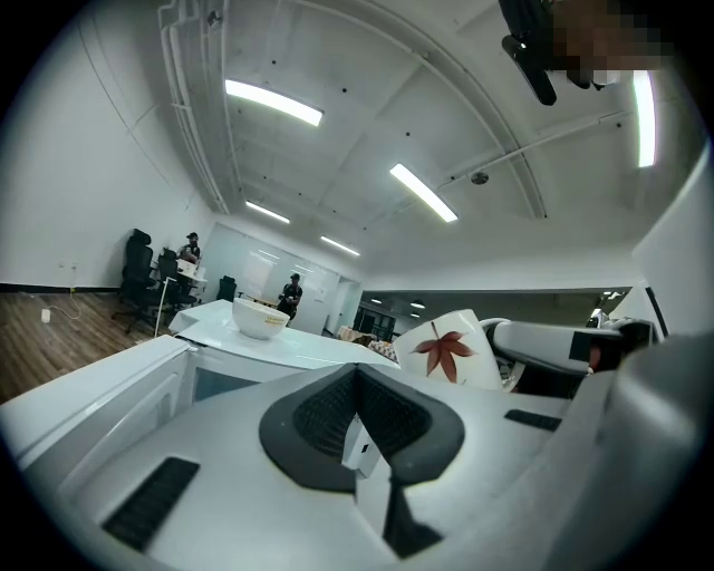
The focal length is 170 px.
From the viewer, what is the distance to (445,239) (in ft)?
11.449

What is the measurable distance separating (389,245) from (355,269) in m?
1.491

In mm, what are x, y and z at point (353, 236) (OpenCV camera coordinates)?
(-133, -1590, 5603)

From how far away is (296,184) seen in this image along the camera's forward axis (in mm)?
3927

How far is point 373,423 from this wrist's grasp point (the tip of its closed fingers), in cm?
4.0

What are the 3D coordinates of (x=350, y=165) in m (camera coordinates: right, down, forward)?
(-0.122, -2.346, 2.944)

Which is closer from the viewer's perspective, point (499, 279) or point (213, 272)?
point (499, 279)

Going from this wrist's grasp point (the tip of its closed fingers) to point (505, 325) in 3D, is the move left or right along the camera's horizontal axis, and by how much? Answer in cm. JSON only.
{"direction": "right", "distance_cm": 11.2}

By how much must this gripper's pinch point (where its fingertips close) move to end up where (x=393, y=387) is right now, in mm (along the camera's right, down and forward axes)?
(10, -1, -35)

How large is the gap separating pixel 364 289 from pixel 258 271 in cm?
341.1

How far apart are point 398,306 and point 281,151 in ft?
17.779

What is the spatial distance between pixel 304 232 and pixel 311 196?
1.459 m

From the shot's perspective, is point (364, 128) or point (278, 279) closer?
point (364, 128)

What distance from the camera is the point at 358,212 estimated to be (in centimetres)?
438.1

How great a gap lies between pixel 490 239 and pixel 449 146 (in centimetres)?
176.9

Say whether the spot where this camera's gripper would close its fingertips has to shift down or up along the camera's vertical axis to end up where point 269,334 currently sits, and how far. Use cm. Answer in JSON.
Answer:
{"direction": "down", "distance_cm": 2.4}

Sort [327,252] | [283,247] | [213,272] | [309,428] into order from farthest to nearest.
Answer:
[327,252] > [283,247] > [213,272] > [309,428]

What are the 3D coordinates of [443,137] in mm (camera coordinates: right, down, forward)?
(1248, -2113, 1821)

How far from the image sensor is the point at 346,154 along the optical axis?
8.909 ft

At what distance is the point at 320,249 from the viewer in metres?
5.612

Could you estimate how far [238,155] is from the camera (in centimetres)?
311.5

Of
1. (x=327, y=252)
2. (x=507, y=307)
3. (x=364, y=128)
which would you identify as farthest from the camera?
(x=327, y=252)

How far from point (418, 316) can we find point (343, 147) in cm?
497.1

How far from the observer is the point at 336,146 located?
2.586m

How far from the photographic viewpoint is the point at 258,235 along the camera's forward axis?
15.585ft

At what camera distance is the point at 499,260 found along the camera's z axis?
7.782 feet
